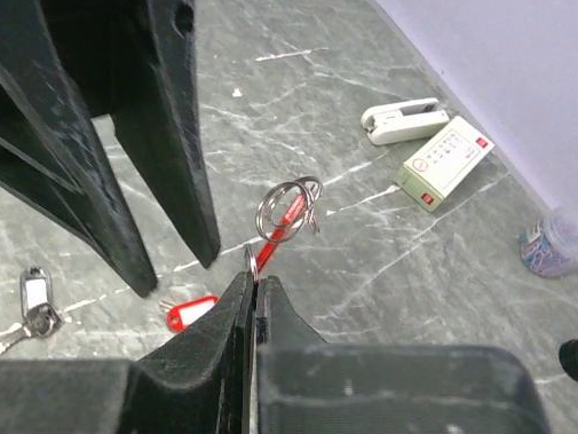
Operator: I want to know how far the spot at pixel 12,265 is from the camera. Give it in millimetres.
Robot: 365 mm.
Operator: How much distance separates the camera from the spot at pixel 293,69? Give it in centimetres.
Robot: 56 cm.
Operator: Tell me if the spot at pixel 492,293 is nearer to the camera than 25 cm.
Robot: No.
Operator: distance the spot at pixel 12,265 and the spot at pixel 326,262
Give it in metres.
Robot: 0.28 m.
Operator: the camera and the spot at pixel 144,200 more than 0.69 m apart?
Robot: No.
